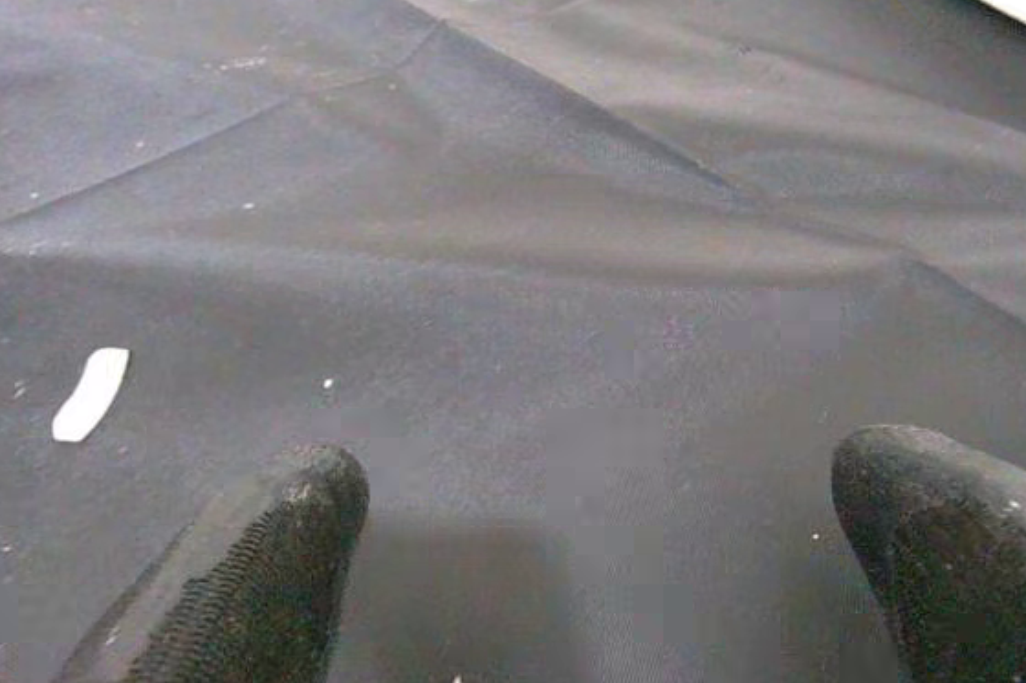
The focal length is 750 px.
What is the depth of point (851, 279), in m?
0.152
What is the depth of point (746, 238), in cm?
16.3
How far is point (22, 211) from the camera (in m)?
0.183
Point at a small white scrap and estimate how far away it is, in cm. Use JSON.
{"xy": [88, 396], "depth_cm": 14.7}
